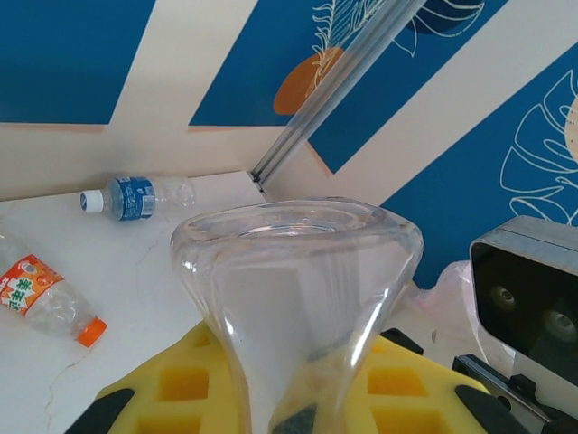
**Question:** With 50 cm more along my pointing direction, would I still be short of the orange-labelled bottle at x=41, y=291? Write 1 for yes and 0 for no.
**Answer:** 0

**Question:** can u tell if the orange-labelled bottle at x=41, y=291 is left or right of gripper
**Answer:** Left.

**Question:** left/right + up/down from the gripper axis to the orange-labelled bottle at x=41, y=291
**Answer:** 25.8 cm to the left, 15.3 cm down.

